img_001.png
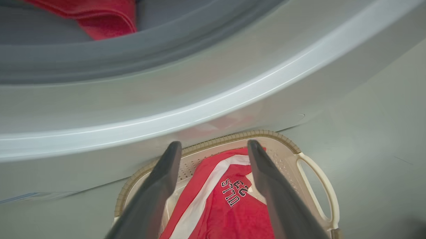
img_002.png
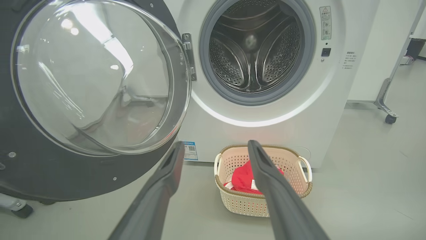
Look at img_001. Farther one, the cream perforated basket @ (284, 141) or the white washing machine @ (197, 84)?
the cream perforated basket
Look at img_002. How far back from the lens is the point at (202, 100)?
around 23.9 in
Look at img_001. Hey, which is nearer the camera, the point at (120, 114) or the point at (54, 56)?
the point at (54, 56)
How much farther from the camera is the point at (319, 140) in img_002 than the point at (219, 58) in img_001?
18.6 in
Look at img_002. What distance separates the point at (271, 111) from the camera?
around 23.4 in
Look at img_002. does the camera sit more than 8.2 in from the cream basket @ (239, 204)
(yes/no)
yes
